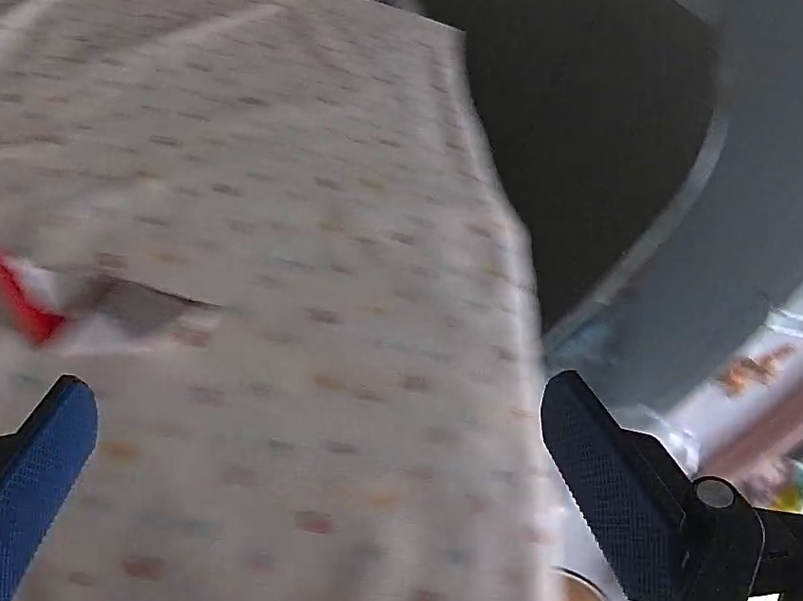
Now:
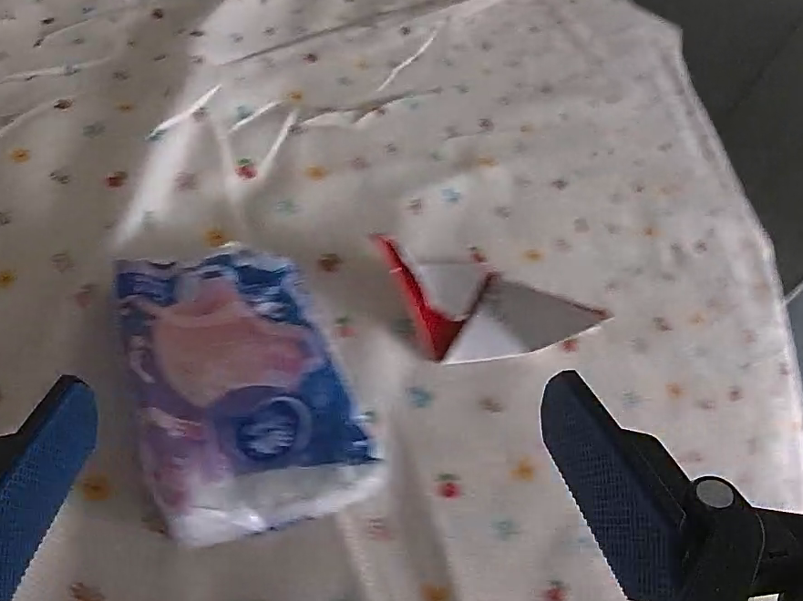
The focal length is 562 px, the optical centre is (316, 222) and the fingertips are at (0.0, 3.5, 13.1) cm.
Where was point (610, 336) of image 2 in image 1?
[245, 329]
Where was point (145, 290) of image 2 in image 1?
out of view
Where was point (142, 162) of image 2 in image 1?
out of view
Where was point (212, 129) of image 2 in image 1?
out of view
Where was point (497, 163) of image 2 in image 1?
[160, 175]
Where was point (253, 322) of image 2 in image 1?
out of view
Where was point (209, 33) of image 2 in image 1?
out of view
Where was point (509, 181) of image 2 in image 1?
[167, 191]
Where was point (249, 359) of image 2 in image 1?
out of view
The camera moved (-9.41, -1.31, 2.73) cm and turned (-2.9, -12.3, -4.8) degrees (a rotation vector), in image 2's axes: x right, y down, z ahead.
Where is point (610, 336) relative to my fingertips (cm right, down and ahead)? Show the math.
Match in image 1: (245, 329)
Lens distortion: too large to triangulate
Depth ≈ 18.6 cm
Right of the camera ≈ 11.0 cm
Down from the camera ≈ 4.3 cm
Offset = (right, down, depth) - fingertips = (11.0, 4.3, 18.6) - (0.0, 3.5, 13.1) = (11.0, 0.8, 5.5) cm
If I closed now, would that point be between the fingertips? no
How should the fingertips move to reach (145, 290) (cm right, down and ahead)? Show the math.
Match in image 1: out of view, so can't triangulate
Depth ≈ 13.6 cm
Right of the camera ≈ -4.3 cm
Down from the camera ≈ 1.7 cm
Offset = (right, down, depth) - fingertips = (-4.3, 1.7, 13.6) - (0.0, 3.5, 13.1) = (-4.3, -1.8, 0.5) cm
If I closed now, would that point be between the fingertips? maybe
